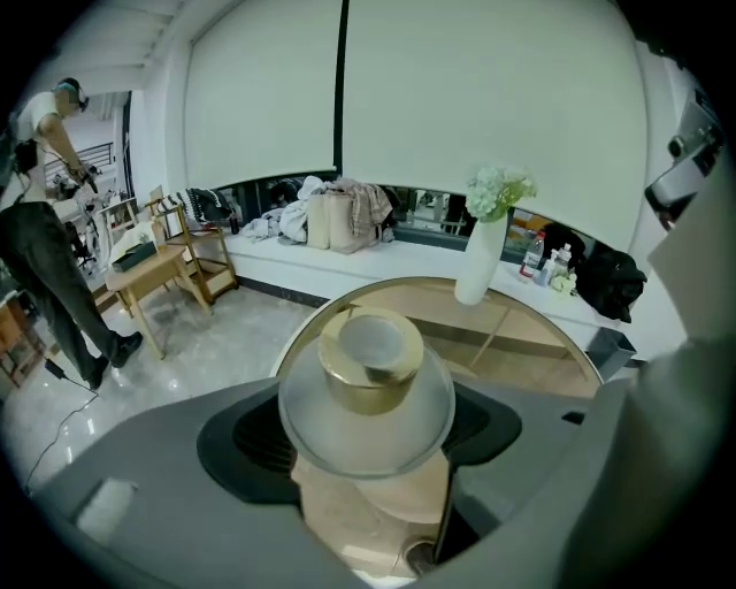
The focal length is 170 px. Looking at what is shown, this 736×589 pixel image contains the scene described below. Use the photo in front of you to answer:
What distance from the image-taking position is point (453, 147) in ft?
1.903

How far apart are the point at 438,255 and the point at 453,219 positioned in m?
0.260

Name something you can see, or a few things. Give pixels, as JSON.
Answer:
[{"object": "gold cap", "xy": [368, 359]}]

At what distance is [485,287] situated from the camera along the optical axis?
33.1 cm

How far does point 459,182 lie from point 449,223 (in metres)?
0.265

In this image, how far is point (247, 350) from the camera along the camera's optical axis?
761mm

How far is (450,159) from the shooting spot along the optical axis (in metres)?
0.612

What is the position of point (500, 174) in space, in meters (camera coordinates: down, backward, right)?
(-0.184, -0.201, 0.208)

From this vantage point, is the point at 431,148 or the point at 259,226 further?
the point at 259,226

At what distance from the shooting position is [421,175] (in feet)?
2.259

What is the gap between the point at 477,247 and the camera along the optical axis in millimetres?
298

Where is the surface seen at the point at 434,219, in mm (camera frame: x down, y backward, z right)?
(-412, -903, 373)

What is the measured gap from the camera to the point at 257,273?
108.2 centimetres

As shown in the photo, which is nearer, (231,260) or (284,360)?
(284,360)

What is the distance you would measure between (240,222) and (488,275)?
1.650 m

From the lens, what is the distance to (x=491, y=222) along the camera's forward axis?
0.875 feet

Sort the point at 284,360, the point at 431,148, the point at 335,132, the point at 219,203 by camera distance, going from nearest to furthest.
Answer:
the point at 284,360 → the point at 431,148 → the point at 335,132 → the point at 219,203

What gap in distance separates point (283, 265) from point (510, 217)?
1.252 meters
